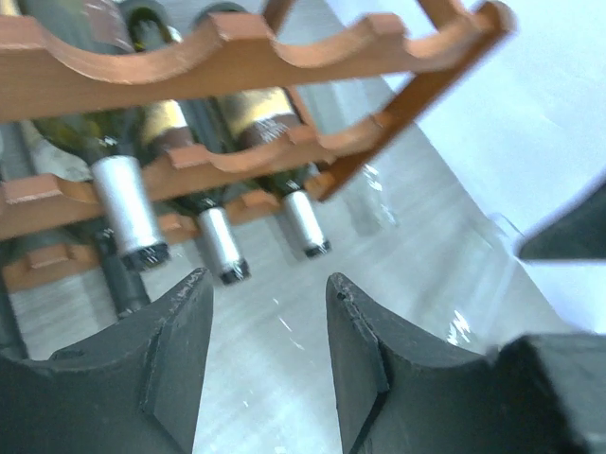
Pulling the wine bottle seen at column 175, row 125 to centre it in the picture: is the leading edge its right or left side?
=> Right.
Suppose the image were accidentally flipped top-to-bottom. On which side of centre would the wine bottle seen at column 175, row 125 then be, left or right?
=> Left.
